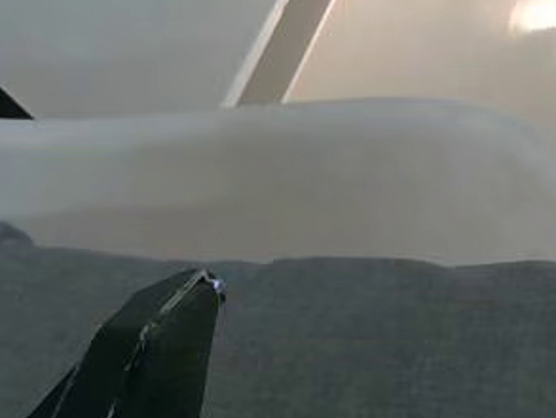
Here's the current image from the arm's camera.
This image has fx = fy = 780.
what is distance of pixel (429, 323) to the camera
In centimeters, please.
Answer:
29.4
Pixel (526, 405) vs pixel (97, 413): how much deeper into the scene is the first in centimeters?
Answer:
18.3
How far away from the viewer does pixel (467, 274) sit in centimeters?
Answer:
30.7
